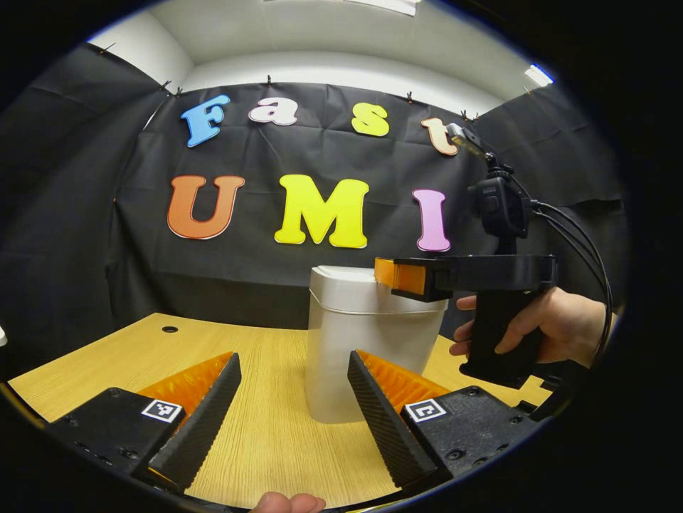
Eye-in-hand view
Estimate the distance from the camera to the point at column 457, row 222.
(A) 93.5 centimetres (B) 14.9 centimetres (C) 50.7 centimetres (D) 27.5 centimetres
A
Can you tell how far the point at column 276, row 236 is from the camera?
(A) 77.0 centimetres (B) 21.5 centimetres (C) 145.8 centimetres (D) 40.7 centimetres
A
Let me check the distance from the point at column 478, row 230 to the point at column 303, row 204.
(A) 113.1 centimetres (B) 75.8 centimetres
B
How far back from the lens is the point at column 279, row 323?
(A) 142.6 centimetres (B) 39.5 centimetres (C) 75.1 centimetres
C
